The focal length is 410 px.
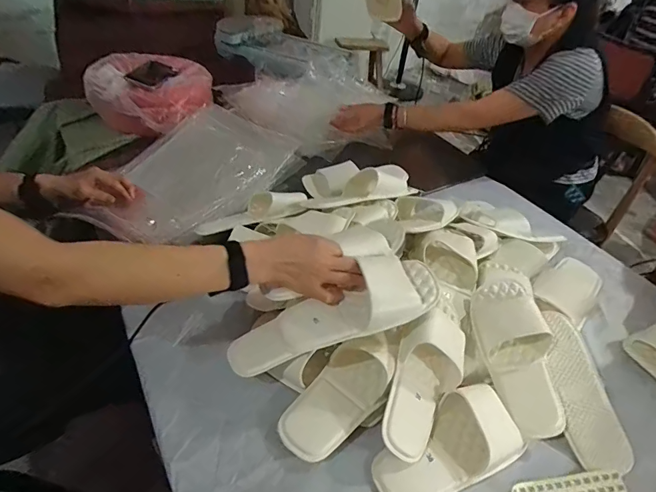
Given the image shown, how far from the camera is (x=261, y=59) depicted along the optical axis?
3.879ft

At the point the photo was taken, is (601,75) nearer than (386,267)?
No

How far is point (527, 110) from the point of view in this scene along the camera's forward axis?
1.067 m

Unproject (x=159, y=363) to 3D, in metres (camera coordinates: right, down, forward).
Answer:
(-0.264, 0.185, 0.645)

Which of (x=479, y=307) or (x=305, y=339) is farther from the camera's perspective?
(x=479, y=307)

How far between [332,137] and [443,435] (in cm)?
82.4

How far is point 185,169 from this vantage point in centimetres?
103.4

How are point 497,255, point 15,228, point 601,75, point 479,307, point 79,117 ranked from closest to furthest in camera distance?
point 15,228, point 479,307, point 497,255, point 601,75, point 79,117

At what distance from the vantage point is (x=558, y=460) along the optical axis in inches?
22.23

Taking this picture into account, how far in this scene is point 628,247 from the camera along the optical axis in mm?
2204

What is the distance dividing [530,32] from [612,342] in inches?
31.05

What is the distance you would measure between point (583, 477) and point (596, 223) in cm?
118.6

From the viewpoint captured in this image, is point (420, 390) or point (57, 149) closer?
point (420, 390)

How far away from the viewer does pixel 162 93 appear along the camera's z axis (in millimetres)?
1051

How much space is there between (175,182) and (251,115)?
0.289 m

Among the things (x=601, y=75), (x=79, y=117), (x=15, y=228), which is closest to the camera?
(x=15, y=228)

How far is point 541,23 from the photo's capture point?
1033mm

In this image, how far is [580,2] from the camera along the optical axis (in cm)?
101.0

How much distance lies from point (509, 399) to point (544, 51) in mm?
967

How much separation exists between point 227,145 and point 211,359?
0.623 metres

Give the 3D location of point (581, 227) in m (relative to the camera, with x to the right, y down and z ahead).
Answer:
(0.893, -0.065, 1.450)

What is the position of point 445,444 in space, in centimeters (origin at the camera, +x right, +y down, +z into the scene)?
(16.0, 26.9, 55.8)

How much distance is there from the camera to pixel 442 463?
54.2cm
